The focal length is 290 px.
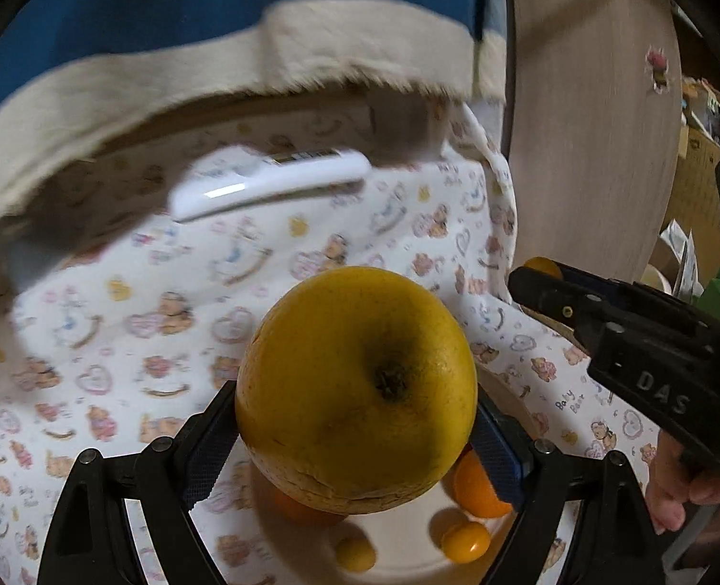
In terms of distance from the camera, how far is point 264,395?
0.075 meters

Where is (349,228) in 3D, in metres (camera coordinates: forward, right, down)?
(0.233, -0.008, -0.052)

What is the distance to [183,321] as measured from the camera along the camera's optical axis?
18.6 cm

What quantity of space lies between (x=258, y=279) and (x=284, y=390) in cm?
14.9

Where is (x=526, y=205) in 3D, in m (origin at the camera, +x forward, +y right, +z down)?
(0.301, 0.200, -0.106)

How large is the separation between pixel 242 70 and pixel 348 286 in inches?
7.48

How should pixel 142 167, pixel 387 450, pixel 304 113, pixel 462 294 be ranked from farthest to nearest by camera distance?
pixel 462 294, pixel 304 113, pixel 142 167, pixel 387 450

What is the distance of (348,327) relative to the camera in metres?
0.078

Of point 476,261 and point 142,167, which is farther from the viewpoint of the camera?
point 476,261

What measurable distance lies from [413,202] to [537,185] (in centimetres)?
16.3

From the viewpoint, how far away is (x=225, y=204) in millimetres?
162

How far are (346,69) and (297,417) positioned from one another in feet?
0.504

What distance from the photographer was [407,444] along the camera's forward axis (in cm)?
7.0

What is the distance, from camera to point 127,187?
19.1 centimetres

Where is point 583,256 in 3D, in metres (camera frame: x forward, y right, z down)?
(0.261, 0.253, -0.043)

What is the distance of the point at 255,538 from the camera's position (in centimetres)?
12.9

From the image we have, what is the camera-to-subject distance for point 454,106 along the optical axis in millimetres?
282

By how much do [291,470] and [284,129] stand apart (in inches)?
12.10

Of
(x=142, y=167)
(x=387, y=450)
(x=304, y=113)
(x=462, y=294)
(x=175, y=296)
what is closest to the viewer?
(x=387, y=450)

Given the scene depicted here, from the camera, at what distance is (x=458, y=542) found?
0.110m

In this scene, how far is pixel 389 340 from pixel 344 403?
2.1cm

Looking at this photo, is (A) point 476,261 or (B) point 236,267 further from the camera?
(A) point 476,261

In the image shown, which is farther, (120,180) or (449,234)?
(449,234)
